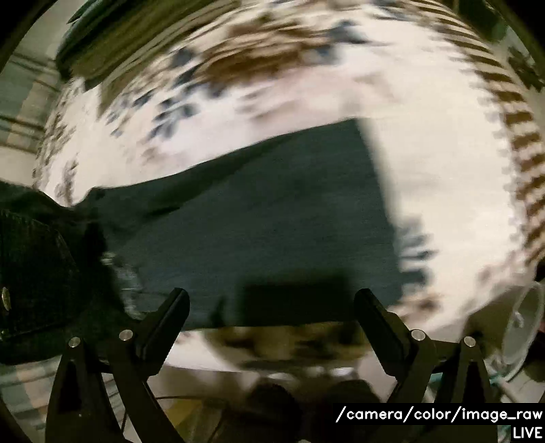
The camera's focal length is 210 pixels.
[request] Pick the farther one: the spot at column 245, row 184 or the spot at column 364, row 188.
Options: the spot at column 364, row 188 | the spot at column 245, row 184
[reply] the spot at column 245, row 184
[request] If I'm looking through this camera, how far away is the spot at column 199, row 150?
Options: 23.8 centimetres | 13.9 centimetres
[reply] 23.8 centimetres
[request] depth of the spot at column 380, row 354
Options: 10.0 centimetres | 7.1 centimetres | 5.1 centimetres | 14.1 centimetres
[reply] 7.1 centimetres
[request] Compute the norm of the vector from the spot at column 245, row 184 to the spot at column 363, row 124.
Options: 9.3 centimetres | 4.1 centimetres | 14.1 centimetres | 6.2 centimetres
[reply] 14.1 centimetres
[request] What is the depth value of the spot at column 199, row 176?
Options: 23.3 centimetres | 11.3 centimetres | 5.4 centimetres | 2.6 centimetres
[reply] 23.3 centimetres
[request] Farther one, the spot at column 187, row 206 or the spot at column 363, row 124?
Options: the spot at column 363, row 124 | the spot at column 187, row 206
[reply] the spot at column 187, row 206
